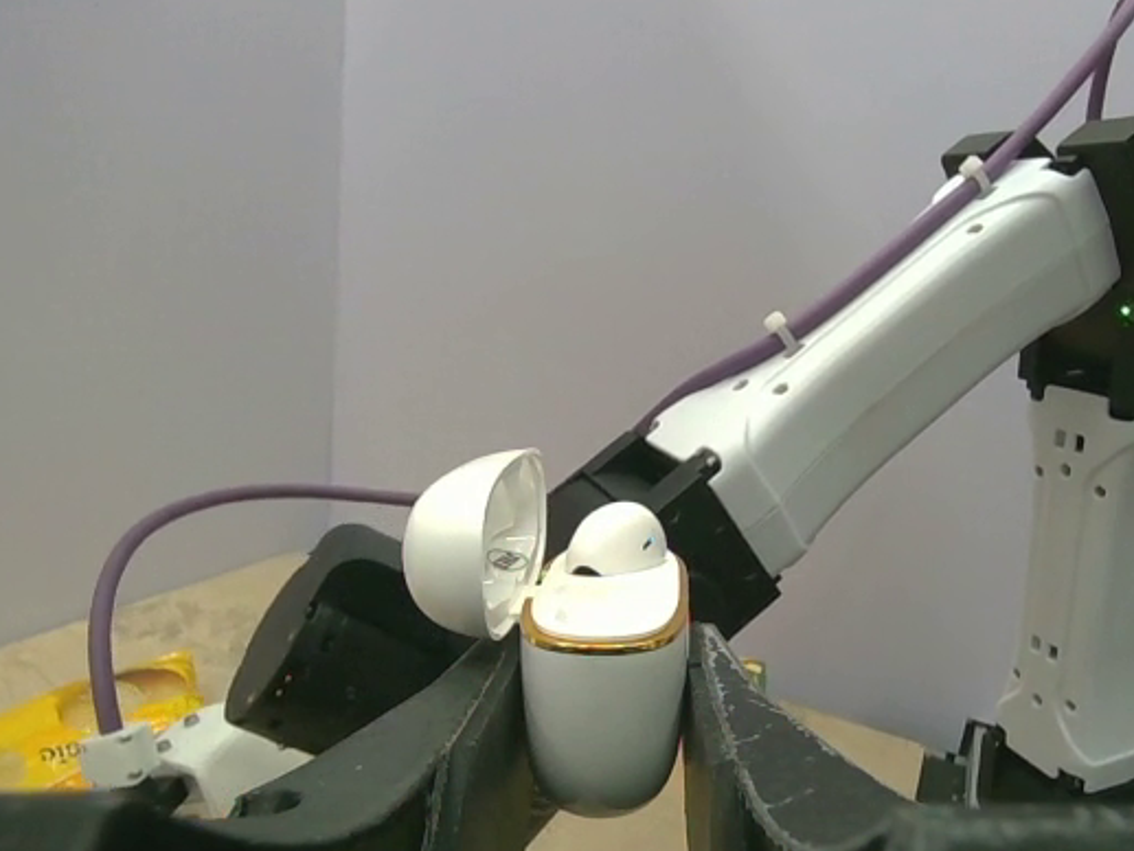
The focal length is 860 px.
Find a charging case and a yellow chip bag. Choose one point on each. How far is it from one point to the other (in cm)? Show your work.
Charging case: pixel (602, 634), depth ≈ 11.5 cm
Yellow chip bag: pixel (25, 749), depth ≈ 50.5 cm
Offset across the image ≈ 39.1 cm
Depth offset = 50.5 − 11.5 = 39.0 cm
Total distance = √(offset across the image² + depth offset²) = √(39.1² + 39.0²) = 55.2 cm
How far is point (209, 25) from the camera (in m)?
0.73
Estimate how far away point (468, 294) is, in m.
0.88
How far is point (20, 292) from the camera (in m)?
0.64
